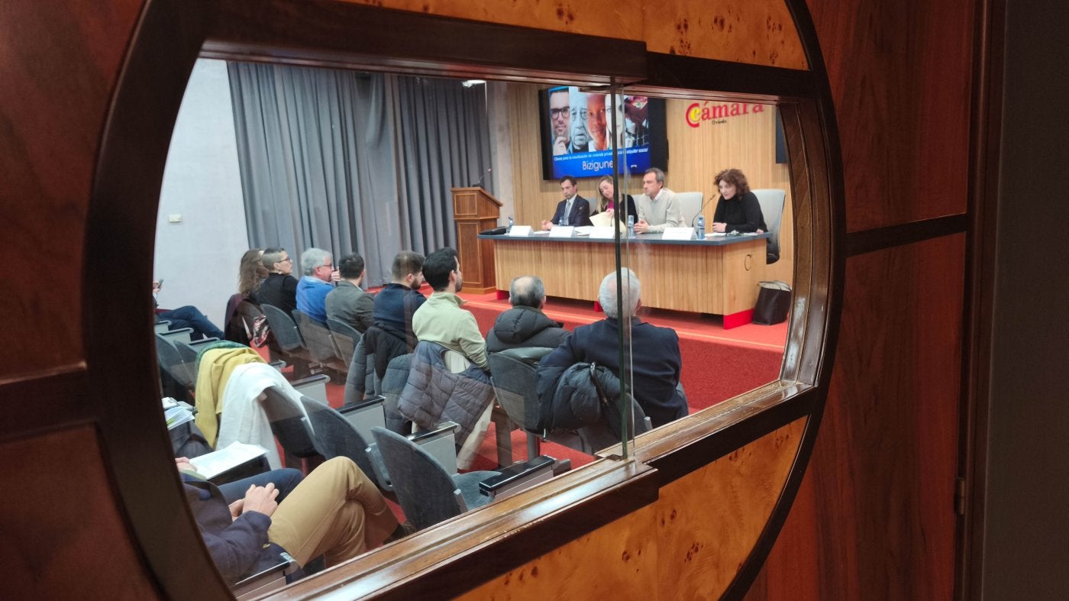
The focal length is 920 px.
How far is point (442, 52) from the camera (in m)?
3.04
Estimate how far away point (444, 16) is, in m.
3.03
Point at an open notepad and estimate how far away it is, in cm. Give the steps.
Location: (226, 459)
Edges: (194, 466), (266, 449)
Size in the image = √((266 − 194)² + (466 − 449)²) = 74 px
Physical size ≈ 27.3 cm
Depth = focal length × physical size / size in the image = 920 × 27.3 / 74 = 339.4 cm
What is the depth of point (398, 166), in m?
3.35
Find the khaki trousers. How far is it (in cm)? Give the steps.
Location: (331, 515)
Edges: (267, 536), (385, 499)
Size in the image = √((385 − 267)² + (536 − 499)²) = 124 px
Physical size ≈ 45.5 cm
Depth = focal length × physical size / size in the image = 920 × 45.5 / 124 = 337.6 cm
